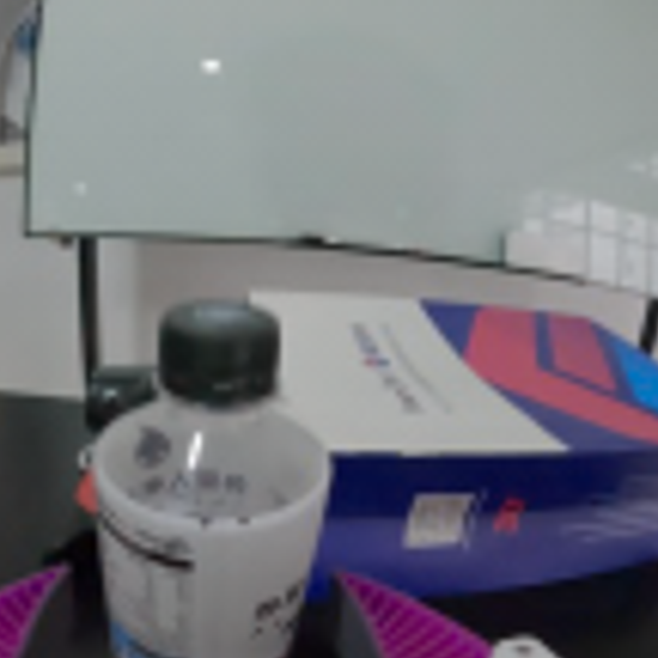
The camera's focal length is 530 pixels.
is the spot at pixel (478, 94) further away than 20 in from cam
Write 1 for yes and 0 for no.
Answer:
1
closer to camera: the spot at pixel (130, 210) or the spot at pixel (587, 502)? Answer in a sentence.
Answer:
Between the spot at pixel (130, 210) and the spot at pixel (587, 502), the one more in the foreground is the spot at pixel (587, 502).
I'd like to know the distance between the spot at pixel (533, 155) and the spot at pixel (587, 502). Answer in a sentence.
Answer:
Measured in 3D, the distance from the spot at pixel (533, 155) to the spot at pixel (587, 502) is 23.4 in.
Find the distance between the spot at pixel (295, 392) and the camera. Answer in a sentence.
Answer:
The spot at pixel (295, 392) lies at roughly 13.3 in from the camera.
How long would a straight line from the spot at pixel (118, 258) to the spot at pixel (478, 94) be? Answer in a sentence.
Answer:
A straight line from the spot at pixel (118, 258) to the spot at pixel (478, 94) would be 32.2 in long.
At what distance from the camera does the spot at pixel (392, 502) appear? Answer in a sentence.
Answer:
The spot at pixel (392, 502) has a depth from the camera of 10.9 in.
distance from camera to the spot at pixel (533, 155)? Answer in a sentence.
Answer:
In this image, the depth of the spot at pixel (533, 155) is roughly 29.4 in.
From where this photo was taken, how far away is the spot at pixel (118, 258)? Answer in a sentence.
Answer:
In camera coordinates, the spot at pixel (118, 258) has a depth of 43.6 in.
